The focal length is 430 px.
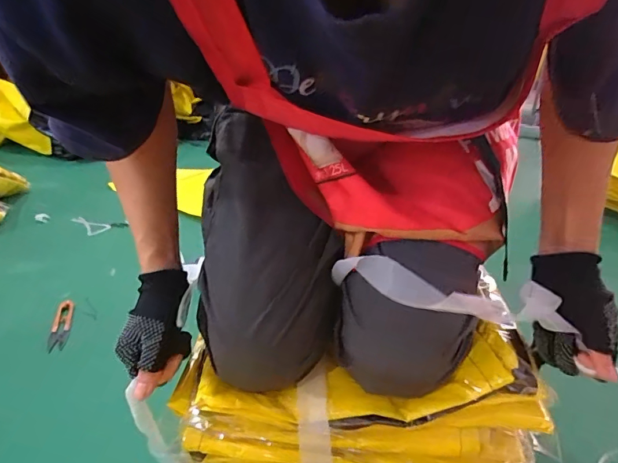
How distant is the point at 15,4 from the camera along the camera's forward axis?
0.679 feet

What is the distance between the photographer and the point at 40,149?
159.7 centimetres

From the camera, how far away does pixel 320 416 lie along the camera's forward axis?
1.344ft

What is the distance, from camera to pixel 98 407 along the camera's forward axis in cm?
61.4

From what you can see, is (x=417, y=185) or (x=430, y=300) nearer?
(x=430, y=300)

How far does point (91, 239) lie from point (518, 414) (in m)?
0.916

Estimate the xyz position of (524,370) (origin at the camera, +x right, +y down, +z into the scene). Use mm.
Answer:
(200, 129, 398)

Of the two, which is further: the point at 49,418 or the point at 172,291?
the point at 49,418

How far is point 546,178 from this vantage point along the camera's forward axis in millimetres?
442

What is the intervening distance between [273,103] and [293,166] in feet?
0.537

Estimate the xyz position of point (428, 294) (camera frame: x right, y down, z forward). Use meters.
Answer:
(0.105, 0.055, 0.378)

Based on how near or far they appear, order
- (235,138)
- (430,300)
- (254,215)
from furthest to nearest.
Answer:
(235,138) > (254,215) > (430,300)

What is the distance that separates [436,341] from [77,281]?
0.705 meters

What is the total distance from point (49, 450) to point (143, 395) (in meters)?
0.251

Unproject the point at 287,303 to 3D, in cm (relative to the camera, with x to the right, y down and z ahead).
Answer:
(-1.9, 6.6, 39.7)

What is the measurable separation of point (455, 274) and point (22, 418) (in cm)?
61.3

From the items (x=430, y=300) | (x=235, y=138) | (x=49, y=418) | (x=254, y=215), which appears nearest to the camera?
(x=430, y=300)

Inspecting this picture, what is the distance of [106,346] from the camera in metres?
0.698

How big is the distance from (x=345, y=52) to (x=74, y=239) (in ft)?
3.170

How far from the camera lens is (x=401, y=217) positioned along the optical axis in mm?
390

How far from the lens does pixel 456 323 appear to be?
0.402 metres

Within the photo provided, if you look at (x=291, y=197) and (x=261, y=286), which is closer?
(x=261, y=286)

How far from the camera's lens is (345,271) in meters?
0.435
